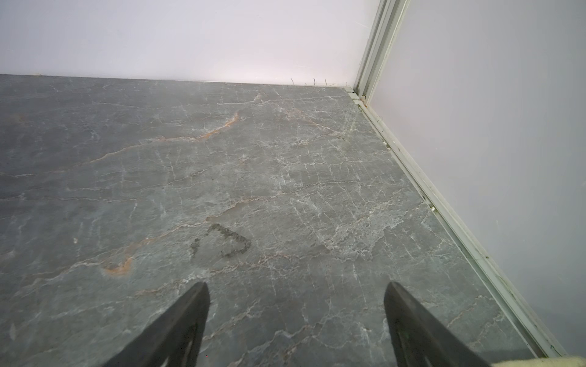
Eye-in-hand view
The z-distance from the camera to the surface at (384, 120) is 426 mm.
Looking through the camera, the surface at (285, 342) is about 143 mm away.
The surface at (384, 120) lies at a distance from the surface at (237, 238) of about 372 mm.
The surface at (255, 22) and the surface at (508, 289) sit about 500 mm from each other.
